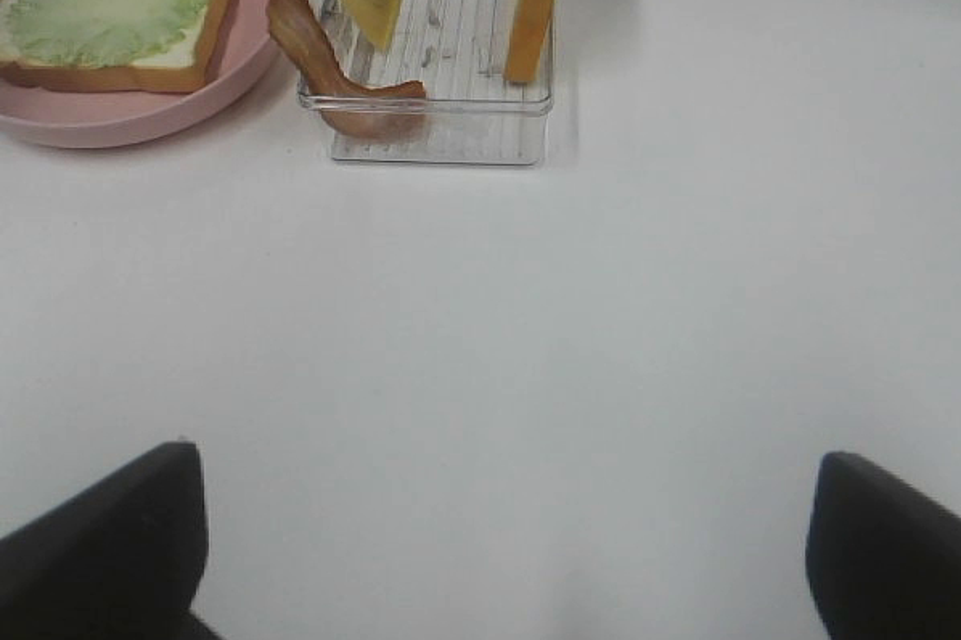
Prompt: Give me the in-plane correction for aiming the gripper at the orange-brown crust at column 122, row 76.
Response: left by 8.5 inches, then up by 1.0 inches

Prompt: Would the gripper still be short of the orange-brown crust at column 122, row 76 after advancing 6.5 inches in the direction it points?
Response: yes

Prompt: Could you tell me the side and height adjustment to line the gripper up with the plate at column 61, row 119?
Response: left by 9.9 inches, then up by 0.1 inches

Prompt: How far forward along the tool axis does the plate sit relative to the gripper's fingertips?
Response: 14.7 inches

